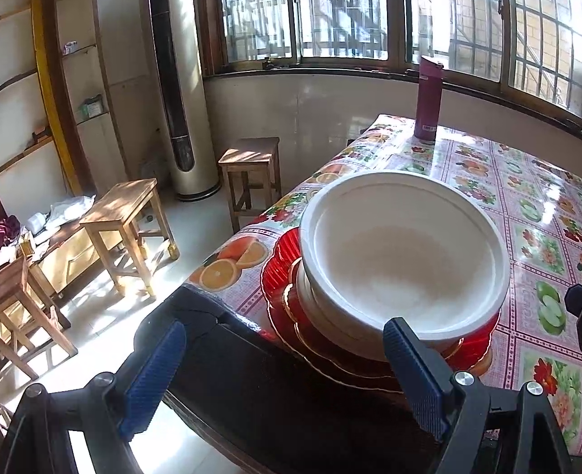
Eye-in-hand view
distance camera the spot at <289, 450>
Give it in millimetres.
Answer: 148
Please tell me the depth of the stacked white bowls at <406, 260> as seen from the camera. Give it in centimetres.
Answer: 22.0
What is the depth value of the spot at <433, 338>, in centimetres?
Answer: 12.0
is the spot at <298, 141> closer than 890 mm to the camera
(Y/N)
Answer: N
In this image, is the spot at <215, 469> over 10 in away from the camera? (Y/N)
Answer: Y
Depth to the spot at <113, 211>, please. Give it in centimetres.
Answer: 101.2
